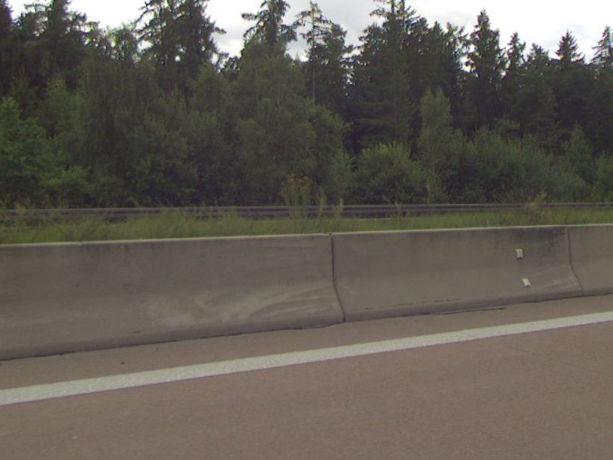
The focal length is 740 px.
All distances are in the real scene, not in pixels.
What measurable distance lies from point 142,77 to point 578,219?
35.7 metres

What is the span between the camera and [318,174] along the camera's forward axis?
4913 centimetres

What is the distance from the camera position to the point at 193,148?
43879mm

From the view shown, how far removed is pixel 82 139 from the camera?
42.8m

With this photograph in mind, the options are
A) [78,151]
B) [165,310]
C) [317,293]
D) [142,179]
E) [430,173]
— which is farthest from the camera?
[430,173]

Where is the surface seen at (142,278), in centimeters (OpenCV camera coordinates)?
(-141, 39, 631)

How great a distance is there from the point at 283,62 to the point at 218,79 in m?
5.33

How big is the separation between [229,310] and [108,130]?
3827 centimetres

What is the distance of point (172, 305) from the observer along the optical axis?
21.0 feet

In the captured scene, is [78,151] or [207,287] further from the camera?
[78,151]

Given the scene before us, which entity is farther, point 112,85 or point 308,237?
point 112,85

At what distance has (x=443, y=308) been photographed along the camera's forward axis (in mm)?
7814

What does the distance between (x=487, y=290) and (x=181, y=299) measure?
3593 millimetres

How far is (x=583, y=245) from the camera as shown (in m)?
9.42

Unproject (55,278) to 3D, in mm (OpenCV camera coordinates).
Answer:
(-2019, 370, 5880)

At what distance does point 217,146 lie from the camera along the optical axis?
43.7 meters

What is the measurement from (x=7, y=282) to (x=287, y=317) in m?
2.49

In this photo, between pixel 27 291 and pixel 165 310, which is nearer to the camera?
pixel 27 291

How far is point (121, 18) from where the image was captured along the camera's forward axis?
4289 centimetres

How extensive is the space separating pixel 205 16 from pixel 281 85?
35845 millimetres

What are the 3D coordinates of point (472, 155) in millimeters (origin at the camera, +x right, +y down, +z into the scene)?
(12404, -5405, 55899)

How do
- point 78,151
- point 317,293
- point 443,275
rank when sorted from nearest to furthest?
1. point 317,293
2. point 443,275
3. point 78,151

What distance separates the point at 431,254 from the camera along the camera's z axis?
26.5ft
